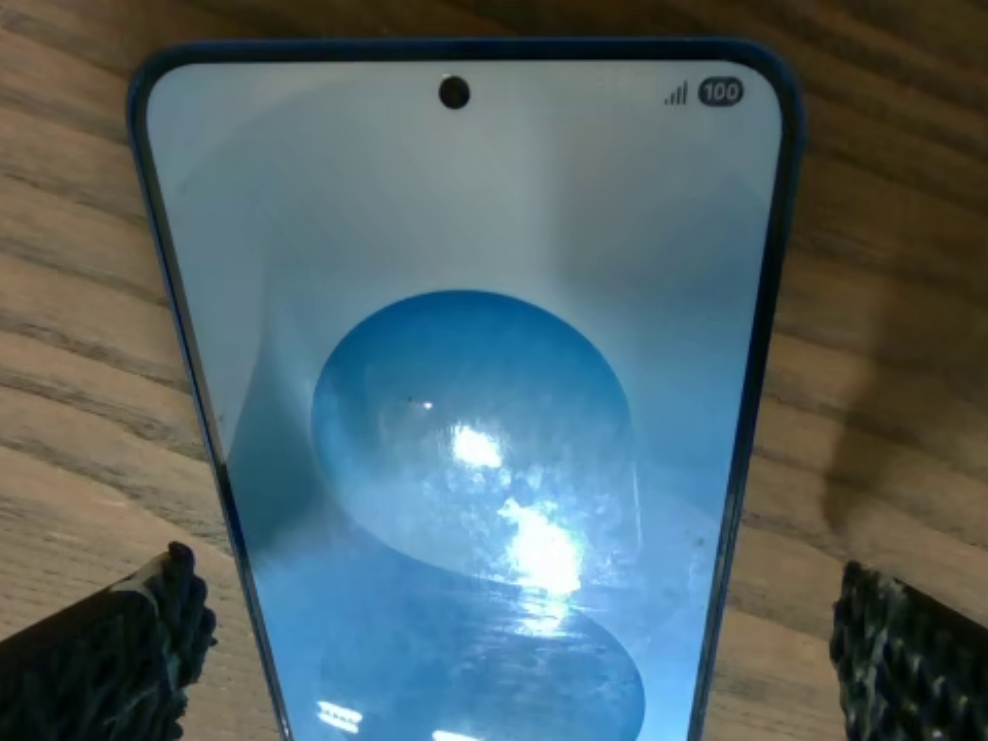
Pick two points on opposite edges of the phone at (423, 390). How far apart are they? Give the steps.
True size: about 7.5 cm
Endpoints: (194, 390), (758, 390)
Size in pixels = 758 - 194 = 564 px
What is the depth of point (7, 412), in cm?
10.1
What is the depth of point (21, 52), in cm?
7.9
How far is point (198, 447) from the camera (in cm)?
10.3
